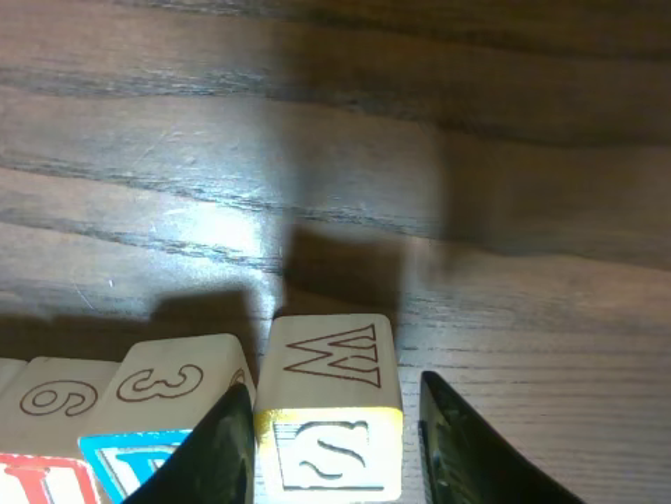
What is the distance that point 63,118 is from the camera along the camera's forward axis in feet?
0.299

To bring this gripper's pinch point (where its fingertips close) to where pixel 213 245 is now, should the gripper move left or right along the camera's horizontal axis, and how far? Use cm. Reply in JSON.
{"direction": "left", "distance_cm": 2.6}

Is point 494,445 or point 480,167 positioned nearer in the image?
point 494,445

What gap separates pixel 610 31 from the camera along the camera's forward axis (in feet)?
0.273

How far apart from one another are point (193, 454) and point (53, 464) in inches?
2.13

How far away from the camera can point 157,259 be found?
0.351ft

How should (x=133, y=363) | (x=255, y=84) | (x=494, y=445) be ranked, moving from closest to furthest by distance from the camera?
(x=494, y=445), (x=255, y=84), (x=133, y=363)

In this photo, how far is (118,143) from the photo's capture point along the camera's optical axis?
0.094 m

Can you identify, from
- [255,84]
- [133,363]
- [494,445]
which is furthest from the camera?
[133,363]

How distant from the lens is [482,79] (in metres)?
0.087

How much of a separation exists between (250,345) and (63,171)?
60 millimetres

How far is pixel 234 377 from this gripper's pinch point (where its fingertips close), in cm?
2.6

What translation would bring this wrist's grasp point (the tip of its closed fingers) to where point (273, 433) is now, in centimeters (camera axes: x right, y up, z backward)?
(-1.0, -0.2, 0.5)

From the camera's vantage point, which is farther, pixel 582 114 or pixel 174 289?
pixel 174 289

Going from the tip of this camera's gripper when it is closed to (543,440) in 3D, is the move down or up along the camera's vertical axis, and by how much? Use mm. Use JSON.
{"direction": "down", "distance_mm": 21}

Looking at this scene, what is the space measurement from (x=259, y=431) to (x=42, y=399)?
0.060 meters

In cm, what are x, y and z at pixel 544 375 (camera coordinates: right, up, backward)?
(5.6, -3.3, -12.3)

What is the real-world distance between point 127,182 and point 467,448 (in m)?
0.084

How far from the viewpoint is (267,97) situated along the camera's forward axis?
8.9 cm

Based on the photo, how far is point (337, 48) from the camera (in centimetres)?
8.5

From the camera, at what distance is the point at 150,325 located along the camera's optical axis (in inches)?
4.58

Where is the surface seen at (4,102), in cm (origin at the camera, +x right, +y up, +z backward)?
(-6.8, 3.0, -9.0)

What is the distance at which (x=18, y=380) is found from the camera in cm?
11.5

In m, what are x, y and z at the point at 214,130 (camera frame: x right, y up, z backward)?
(-0.025, 0.025, -0.092)

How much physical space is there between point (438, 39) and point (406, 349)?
0.241 feet

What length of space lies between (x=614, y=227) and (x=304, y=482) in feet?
0.287
